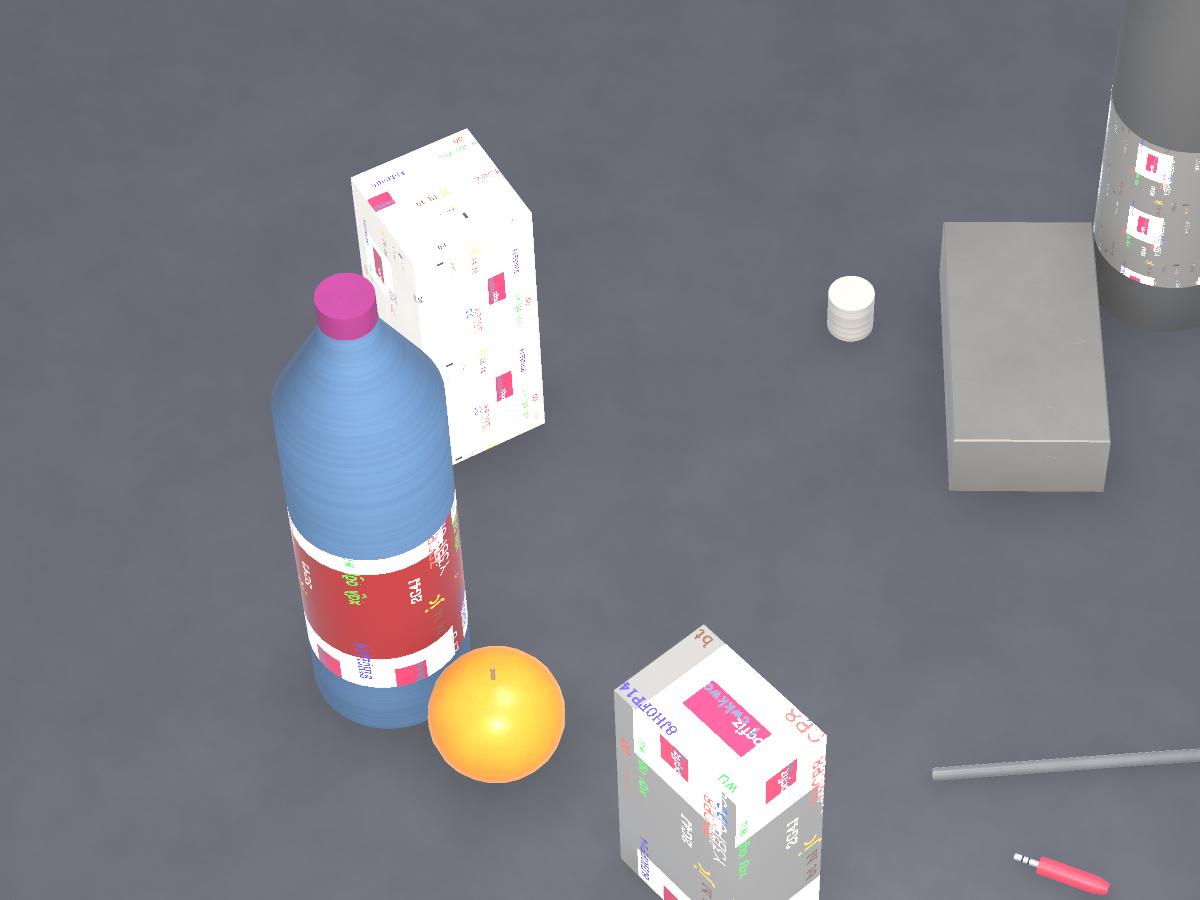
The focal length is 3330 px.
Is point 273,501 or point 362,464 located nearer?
point 362,464

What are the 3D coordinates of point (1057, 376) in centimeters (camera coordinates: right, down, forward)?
(26.3, -4.2, 191.4)

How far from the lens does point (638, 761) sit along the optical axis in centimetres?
167.8

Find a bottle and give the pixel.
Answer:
(371, 509)

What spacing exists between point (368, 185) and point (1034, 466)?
412 mm

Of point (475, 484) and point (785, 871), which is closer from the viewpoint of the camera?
point (785, 871)

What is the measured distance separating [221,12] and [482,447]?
413 mm

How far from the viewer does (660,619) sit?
1.873 m

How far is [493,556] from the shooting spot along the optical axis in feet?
6.244

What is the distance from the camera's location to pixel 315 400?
1.641m

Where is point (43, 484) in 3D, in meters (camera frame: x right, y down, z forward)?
(-0.325, 0.020, 1.945)

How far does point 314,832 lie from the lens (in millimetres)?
1791

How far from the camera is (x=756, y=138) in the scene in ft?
6.897

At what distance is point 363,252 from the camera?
1881 millimetres

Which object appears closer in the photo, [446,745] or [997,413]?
[446,745]

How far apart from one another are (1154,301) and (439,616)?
0.493 m

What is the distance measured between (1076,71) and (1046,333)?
0.267 meters

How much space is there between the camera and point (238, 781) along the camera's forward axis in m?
1.813
